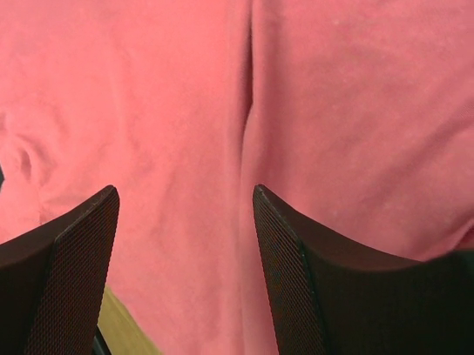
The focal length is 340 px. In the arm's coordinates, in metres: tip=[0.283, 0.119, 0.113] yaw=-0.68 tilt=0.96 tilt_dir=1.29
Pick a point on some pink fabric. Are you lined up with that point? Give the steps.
Pink fabric: at (180, 71)
Spot straight below the gripper: (257, 173)
Gap right in the picture ~ -0.061 m
Gap up in the picture ~ 0.075 m
Picture right, in the arm's axes = (cos(yaw), sin(yaw)) = (cos(-0.68), sin(-0.68)) = (0.778, -0.629)
Picture up, in the arm's axes = (-sin(yaw), cos(yaw)) = (0.629, 0.778)
Move = gap right * picture right + gap up * picture up = -0.061 * (0.778, -0.629) + 0.075 * (0.629, 0.778) = (0.000, 0.097) m
New position = tip + move = (0.283, 0.119) + (0.000, 0.097) = (0.283, 0.216) m
Length of the move = sqrt(0.000**2 + 0.097**2) = 0.097 m
Lined up (within 0.02 m)? 0.097 >= 0.02, so no
